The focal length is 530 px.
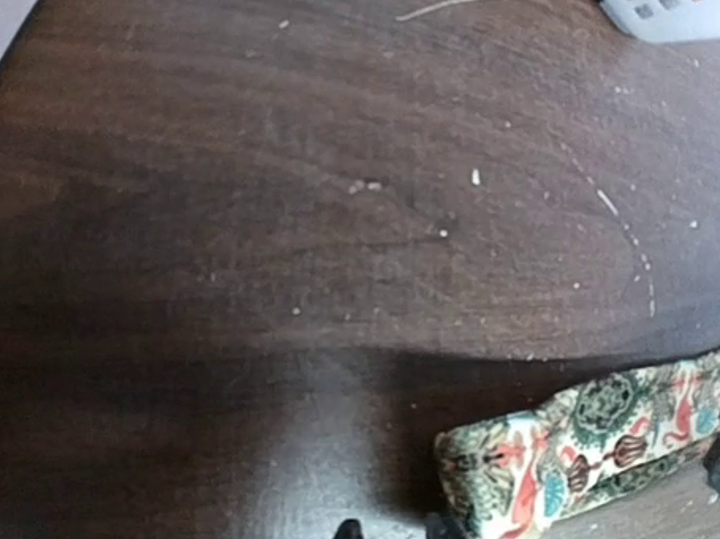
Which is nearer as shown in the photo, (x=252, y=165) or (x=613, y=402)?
(x=252, y=165)

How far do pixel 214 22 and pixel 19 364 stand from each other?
0.097 meters

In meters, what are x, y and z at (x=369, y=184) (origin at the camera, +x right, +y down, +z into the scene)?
(0.002, -0.023, 0.141)

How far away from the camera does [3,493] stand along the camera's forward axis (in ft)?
0.319

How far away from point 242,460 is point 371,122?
95 mm

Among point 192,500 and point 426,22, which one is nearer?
point 192,500

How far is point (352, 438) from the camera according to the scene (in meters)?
0.133

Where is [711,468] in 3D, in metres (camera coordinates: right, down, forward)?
(0.107, 0.062, 0.131)

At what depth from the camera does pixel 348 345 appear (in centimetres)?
13.5

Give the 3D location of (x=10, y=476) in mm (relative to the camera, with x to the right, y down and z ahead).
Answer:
(-81, 47, 99)

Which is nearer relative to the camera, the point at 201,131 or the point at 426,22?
the point at 201,131

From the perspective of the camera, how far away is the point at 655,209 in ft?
0.627

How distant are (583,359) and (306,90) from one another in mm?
123

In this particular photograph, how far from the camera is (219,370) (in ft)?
0.398

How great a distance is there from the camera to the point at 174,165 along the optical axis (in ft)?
0.397

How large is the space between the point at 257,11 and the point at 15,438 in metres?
0.123

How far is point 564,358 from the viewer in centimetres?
16.4

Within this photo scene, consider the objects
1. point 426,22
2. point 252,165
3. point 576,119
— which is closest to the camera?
point 252,165

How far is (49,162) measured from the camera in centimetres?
10.9

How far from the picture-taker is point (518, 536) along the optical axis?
113mm

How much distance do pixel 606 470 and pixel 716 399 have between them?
0.076 metres

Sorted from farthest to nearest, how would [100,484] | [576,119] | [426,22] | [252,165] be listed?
[576,119] > [426,22] > [252,165] > [100,484]

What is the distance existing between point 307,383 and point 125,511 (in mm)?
55
